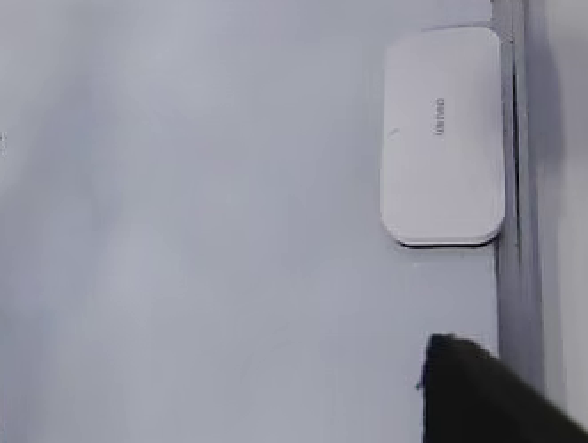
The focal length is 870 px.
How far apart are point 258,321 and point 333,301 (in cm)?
4.2

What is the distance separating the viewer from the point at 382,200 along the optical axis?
462 millimetres

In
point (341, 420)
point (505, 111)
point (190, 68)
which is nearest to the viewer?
point (341, 420)

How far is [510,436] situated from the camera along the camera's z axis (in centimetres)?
9.3

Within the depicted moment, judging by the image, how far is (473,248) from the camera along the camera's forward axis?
0.466 metres

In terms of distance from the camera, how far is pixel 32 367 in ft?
1.621

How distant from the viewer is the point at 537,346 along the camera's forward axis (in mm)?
438

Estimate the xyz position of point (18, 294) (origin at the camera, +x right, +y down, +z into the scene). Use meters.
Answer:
(-0.168, 0.045, 0.520)

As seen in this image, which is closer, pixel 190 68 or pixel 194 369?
pixel 194 369

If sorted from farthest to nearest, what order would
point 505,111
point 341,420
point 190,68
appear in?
1. point 190,68
2. point 505,111
3. point 341,420

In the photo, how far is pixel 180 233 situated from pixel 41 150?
127 millimetres

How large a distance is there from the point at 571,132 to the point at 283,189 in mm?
159

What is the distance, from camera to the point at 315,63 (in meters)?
0.548

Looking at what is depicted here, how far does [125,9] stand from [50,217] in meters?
0.166

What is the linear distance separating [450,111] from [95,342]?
0.772 ft

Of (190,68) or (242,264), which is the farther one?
(190,68)

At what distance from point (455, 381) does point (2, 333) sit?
1.474 feet

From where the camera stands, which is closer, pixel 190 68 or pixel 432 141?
pixel 432 141

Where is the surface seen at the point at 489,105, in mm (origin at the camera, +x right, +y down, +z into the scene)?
(101, -61, 469)

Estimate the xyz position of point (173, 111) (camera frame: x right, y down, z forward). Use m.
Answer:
(-0.078, -0.071, 0.557)

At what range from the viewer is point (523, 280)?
45.3 cm

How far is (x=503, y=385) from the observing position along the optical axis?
104 mm

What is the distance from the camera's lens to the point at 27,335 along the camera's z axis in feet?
1.658
